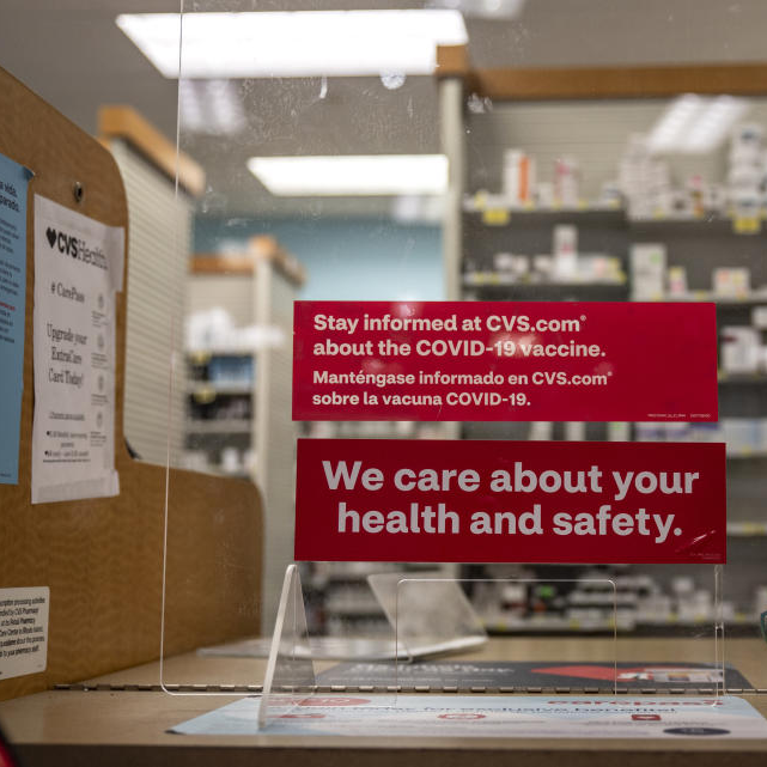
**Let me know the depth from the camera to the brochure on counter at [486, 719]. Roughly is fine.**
The brochure on counter at [486, 719] sits about 1.1 m away.

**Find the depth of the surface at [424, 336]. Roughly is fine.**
Approximately 1.3 m.

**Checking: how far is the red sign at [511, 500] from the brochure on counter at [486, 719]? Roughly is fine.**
Best guess: 0.2 m.

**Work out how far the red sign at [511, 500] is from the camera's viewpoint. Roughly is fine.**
Its depth is about 1.3 m.

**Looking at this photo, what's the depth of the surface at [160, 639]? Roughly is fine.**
Around 1.4 m.

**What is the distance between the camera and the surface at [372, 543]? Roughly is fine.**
Close to 1.3 m.

